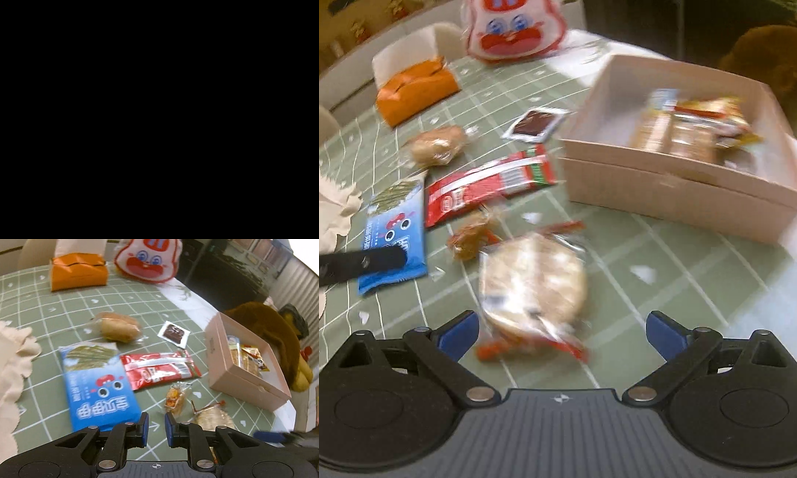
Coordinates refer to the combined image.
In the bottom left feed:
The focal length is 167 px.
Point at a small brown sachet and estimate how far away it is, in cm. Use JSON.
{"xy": [174, 333], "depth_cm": 35.6}
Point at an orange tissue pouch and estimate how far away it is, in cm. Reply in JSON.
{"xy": [77, 271], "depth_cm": 30.9}
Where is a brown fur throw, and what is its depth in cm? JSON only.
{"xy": [266, 325], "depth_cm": 67.2}
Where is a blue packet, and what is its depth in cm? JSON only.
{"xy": [97, 385], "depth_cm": 20.5}
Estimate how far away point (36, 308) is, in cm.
26.2
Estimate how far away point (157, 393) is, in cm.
25.1
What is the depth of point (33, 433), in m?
0.15
